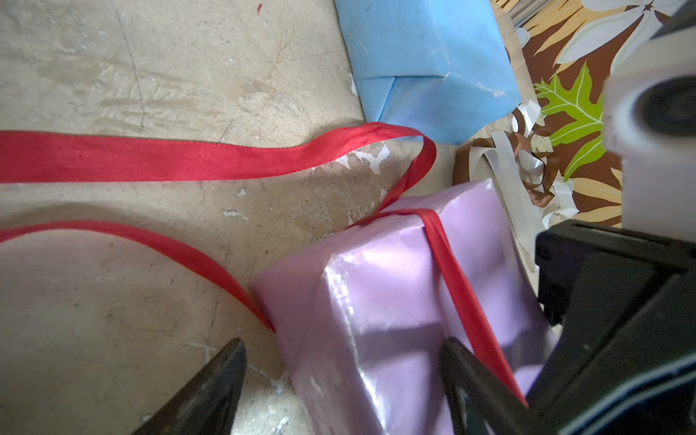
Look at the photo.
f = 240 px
The gripper-frame move from the fingertips to the lilac gift box at 395,301 is 1.8 cm right, 2.1 cm up and 0.5 cm forward.
Getting the TCP in line with the loose red ribbon at 189,158 takes 8.1 cm left and 5.6 cm up.
The fingertips would come level with the loose red ribbon at 189,158 after a forward move of 6.2 cm.
